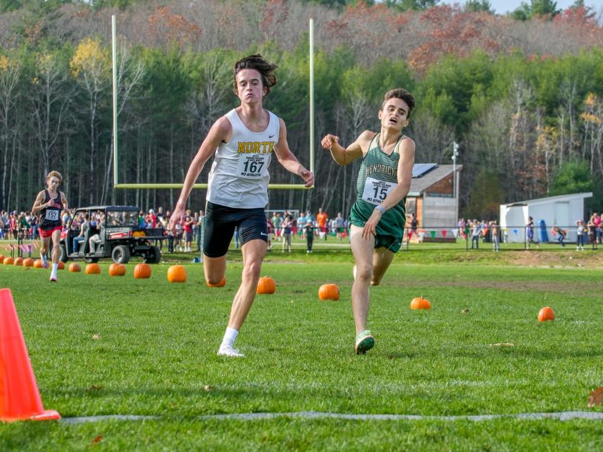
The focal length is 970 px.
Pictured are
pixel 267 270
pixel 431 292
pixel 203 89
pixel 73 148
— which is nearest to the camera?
pixel 431 292

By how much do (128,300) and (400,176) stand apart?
592cm

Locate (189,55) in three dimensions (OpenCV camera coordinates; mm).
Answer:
(-7619, -11618, 66312)

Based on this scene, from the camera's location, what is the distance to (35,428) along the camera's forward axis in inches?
172

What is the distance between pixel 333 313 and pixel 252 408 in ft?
20.2

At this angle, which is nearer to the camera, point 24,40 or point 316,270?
point 316,270

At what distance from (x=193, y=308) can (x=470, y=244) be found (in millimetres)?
36504

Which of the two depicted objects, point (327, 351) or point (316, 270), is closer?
point (327, 351)

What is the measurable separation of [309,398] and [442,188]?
203ft

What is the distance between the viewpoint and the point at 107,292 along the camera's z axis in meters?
14.4

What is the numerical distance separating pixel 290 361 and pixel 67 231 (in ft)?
76.7

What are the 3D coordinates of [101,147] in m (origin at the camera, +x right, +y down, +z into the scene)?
(-13.86, -5.46, 67.38)

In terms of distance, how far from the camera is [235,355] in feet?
23.3

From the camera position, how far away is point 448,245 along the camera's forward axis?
42.2 meters

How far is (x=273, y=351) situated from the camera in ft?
24.6

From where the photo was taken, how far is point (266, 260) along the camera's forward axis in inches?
1291

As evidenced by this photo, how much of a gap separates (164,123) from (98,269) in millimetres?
45528

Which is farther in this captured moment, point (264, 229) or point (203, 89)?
point (203, 89)

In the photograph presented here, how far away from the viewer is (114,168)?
24.1 meters

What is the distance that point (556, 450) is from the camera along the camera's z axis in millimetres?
4228

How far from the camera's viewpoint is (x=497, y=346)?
802 centimetres

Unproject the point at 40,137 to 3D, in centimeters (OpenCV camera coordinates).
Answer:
(-1799, -610, 6697)

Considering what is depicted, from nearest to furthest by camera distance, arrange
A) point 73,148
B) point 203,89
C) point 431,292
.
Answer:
point 431,292 < point 203,89 < point 73,148
